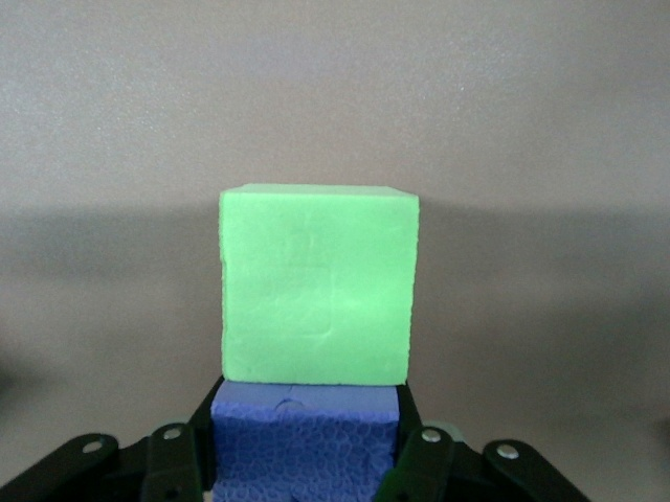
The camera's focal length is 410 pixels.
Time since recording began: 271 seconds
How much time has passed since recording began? 271 seconds
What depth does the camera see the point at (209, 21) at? Depth: 6.2 inches.
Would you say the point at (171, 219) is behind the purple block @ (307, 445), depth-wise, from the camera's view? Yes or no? Yes
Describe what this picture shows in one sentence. A black gripper holds a bluish-purple foam-like block with a bright green block resting on top of it, in front of a plain greyish surface.
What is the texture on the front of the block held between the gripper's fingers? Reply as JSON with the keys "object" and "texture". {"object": "bluish-purple block", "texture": "bumpy, cell-like foam pattern"}
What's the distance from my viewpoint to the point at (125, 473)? I'd say 4.1 inches.
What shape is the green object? The green object is shaped like a cube, with a roughly square front face.
